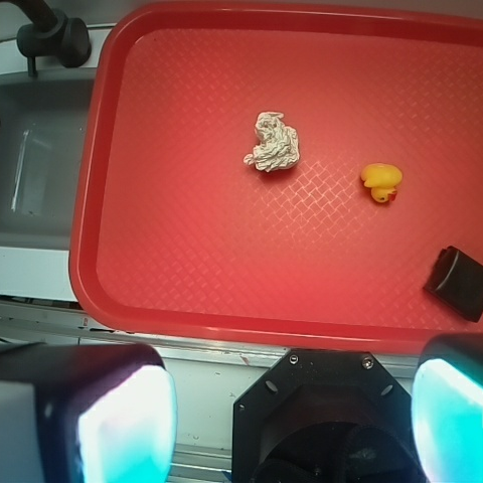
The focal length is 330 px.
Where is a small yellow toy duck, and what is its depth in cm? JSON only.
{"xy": [382, 181], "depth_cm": 27.4}
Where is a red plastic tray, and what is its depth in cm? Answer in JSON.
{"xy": [307, 301], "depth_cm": 27.9}
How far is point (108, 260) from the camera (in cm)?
28.7
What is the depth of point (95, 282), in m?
0.283
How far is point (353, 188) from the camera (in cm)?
28.9
